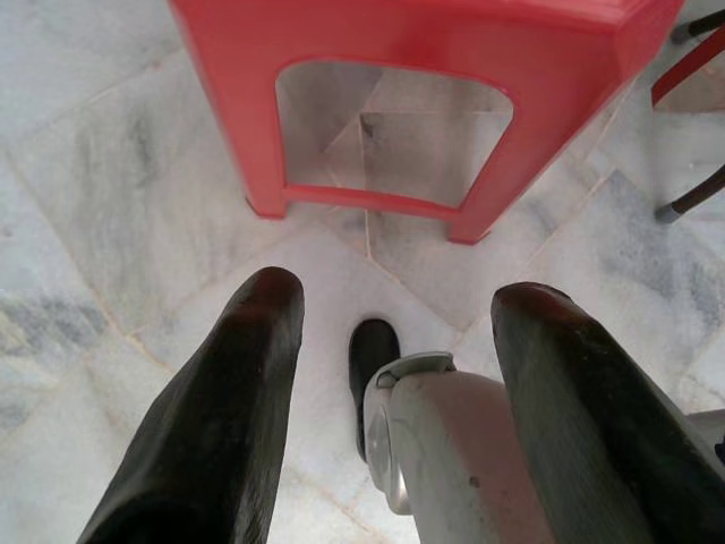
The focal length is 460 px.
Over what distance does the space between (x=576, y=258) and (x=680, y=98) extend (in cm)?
30.4

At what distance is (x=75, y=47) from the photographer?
0.656 meters

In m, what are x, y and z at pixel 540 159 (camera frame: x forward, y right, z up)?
(0.347, 0.135, 0.086)

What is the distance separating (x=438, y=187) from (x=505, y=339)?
1.935 ft

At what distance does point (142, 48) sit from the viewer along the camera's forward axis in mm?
657

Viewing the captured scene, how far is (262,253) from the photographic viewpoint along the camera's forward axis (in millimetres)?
644

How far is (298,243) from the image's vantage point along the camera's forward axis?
0.647 meters

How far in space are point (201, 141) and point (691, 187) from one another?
0.723 m

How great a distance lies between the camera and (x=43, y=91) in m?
0.651

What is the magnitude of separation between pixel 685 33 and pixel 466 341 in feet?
1.830

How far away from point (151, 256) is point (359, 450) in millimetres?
393

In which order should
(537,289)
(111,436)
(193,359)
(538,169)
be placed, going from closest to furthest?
(193,359)
(537,289)
(538,169)
(111,436)

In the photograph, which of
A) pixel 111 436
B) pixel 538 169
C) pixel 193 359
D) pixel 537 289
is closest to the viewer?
pixel 193 359

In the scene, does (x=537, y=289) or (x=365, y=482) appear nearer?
(x=537, y=289)

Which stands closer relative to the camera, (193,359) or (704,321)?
(193,359)

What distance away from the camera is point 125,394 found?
0.628 meters

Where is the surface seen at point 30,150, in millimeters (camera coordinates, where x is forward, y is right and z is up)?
(646, -469, 174)

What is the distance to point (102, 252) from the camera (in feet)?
2.095

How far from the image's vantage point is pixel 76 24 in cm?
65.8

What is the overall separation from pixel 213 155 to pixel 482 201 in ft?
1.283

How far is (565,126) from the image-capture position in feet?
0.959

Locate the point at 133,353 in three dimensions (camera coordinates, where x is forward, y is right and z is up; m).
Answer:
(0.631, -0.316, -0.110)

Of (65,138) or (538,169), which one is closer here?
(538,169)
